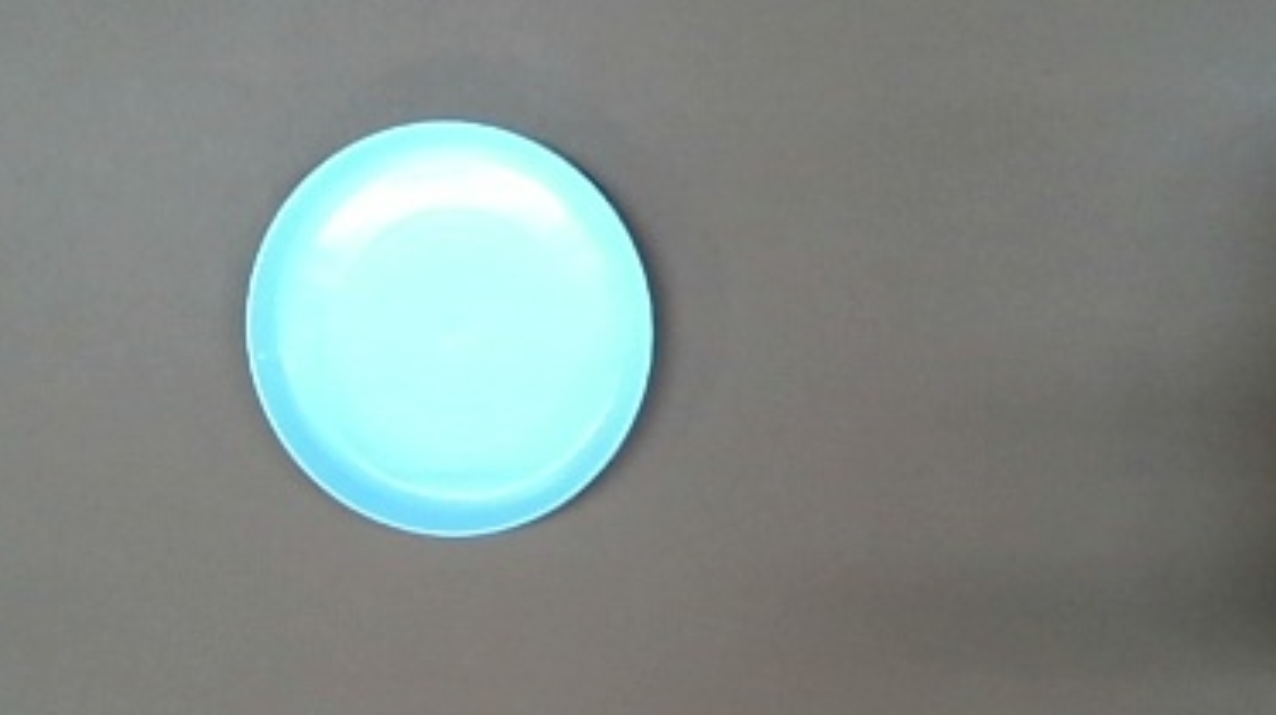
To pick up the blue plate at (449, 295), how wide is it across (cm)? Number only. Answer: 18.5
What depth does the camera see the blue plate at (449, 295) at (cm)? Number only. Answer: 60.6
